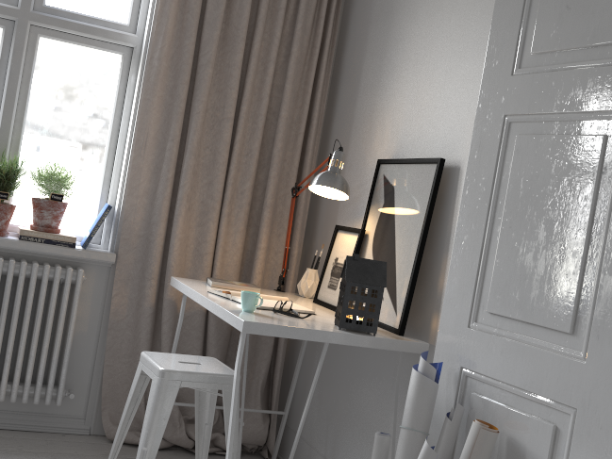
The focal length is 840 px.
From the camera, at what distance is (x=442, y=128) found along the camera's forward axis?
2958 millimetres

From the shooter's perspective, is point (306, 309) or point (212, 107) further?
point (212, 107)

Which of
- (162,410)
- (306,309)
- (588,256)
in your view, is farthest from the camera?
(306,309)

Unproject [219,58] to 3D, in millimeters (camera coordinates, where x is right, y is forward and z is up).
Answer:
(-390, 3742, 767)

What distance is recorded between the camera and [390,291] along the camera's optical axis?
2961 millimetres

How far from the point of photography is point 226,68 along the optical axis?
3.73 m

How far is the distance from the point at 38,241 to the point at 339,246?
4.22 ft

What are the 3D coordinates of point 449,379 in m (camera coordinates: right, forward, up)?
(0.41, 2.40, -0.43)

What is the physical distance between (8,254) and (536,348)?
2.35m

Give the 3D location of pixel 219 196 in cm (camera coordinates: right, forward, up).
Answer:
(-39, 372, 15)

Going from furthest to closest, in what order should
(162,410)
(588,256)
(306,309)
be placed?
(306,309)
(162,410)
(588,256)

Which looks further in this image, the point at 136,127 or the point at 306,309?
the point at 136,127

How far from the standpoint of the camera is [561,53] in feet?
7.28

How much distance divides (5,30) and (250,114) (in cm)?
113

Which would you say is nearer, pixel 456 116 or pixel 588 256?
pixel 588 256

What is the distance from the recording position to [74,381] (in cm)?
370

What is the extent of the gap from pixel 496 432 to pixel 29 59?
2.58m

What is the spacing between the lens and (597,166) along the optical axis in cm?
205

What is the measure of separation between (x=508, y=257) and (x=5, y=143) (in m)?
2.32

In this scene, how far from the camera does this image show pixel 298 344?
390 centimetres

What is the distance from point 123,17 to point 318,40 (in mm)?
898

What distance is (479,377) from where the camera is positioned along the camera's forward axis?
2302 millimetres

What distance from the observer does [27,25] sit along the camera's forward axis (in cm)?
359
